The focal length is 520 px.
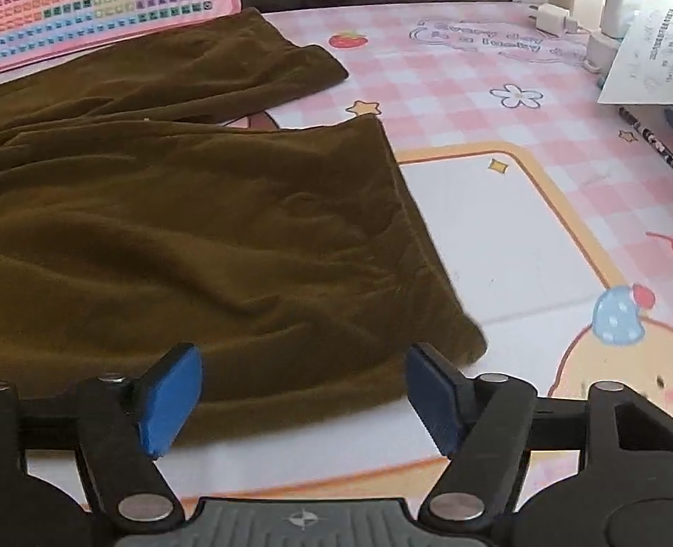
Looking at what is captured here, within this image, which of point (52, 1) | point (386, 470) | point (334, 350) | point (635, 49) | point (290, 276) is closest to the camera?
point (386, 470)

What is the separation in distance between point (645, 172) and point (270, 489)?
0.305m

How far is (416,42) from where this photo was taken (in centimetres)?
45.8

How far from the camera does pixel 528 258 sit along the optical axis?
0.860 feet

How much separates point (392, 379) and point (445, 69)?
304 millimetres

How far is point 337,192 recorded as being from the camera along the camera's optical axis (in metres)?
0.280

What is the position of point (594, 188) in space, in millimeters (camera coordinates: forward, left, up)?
(301, -163, 50)

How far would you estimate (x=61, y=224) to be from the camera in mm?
257

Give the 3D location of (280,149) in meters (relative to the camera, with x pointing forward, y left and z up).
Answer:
(0.297, 0.032, 0.071)

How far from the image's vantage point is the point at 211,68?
388 mm

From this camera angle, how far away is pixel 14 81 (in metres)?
0.420

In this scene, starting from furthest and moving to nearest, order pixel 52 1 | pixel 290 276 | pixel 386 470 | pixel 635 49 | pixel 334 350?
pixel 52 1
pixel 635 49
pixel 290 276
pixel 334 350
pixel 386 470

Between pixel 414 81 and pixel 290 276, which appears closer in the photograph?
pixel 290 276

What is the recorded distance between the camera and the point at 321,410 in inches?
8.09

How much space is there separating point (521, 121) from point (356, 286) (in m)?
0.203

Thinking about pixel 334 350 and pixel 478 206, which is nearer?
pixel 334 350

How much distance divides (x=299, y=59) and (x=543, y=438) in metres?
0.376

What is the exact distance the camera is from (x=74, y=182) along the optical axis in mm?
292

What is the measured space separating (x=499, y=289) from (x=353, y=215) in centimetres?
8.3

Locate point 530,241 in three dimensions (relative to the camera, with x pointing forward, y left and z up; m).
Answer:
(0.271, -0.105, 0.016)

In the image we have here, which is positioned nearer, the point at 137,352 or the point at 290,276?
the point at 137,352

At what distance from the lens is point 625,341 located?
0.223 m

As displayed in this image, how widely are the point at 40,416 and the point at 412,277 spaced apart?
18.5 cm
